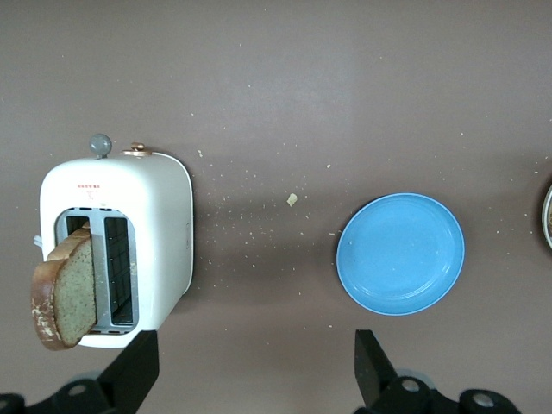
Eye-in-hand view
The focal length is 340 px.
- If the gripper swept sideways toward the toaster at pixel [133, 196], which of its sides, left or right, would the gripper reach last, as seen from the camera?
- Left
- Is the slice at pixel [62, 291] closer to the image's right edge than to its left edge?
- No
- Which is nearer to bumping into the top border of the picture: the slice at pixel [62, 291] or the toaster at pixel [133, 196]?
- The toaster
